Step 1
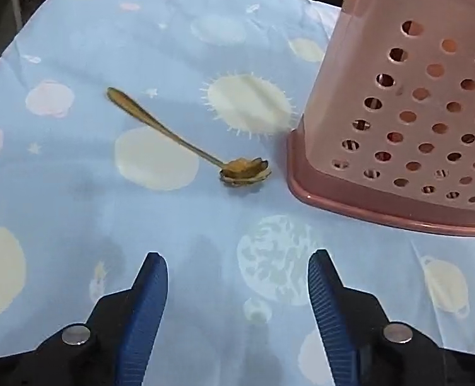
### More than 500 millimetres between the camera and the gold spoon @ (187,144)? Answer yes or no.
no

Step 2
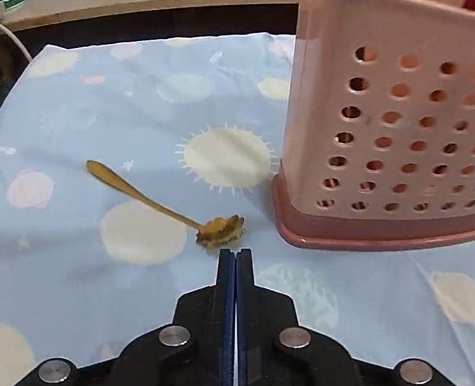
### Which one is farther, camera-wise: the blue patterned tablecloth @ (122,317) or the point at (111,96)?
the point at (111,96)

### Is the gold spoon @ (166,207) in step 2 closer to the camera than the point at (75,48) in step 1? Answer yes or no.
yes

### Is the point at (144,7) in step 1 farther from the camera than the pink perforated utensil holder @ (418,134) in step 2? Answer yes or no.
yes

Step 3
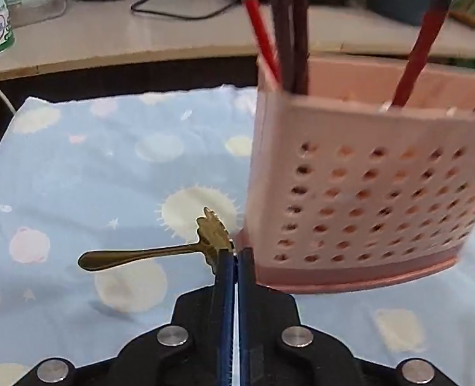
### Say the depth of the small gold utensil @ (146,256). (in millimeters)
265 millimetres

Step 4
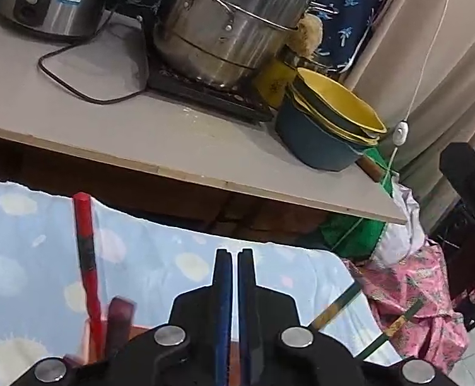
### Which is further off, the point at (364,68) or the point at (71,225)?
the point at (364,68)

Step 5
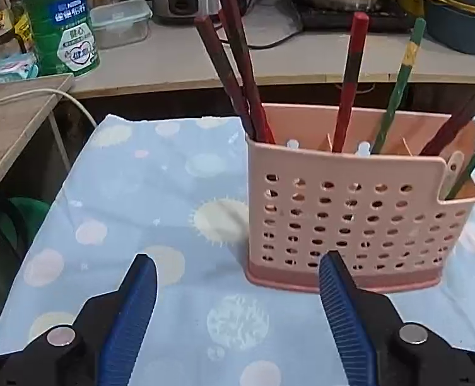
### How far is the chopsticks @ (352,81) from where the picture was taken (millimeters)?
199 millimetres

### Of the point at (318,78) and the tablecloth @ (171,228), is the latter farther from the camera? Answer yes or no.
no

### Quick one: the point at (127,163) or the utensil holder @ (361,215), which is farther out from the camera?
the point at (127,163)

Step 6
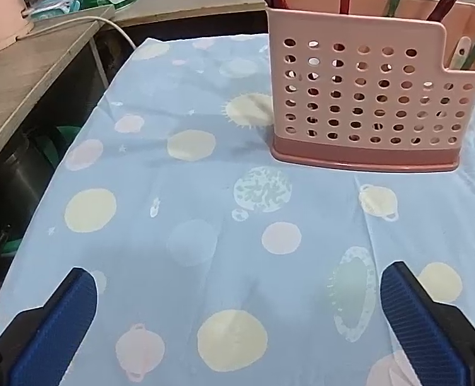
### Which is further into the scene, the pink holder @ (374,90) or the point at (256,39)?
the point at (256,39)

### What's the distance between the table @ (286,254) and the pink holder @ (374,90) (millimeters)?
146 millimetres

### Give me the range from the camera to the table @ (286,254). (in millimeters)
292 millimetres

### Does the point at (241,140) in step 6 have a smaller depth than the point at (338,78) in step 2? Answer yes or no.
no

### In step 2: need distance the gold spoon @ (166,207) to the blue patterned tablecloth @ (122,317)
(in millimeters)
76 millimetres

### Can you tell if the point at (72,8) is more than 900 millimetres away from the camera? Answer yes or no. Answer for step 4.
no

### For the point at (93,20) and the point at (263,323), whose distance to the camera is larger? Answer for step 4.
the point at (93,20)

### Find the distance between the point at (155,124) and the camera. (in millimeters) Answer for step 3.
402 millimetres

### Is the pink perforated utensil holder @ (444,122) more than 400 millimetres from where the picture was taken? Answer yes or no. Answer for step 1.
no

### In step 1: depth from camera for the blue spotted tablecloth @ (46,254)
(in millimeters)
174 millimetres

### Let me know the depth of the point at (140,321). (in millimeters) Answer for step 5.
101 millimetres

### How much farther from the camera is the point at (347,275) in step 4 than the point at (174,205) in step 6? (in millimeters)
290 millimetres

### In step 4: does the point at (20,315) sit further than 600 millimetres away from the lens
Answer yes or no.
no

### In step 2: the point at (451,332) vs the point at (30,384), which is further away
the point at (451,332)

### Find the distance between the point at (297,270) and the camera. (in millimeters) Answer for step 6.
281 millimetres

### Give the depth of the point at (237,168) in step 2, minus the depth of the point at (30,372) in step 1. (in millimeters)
197 millimetres

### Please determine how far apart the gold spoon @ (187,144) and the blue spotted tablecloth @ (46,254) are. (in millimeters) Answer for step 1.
106 millimetres

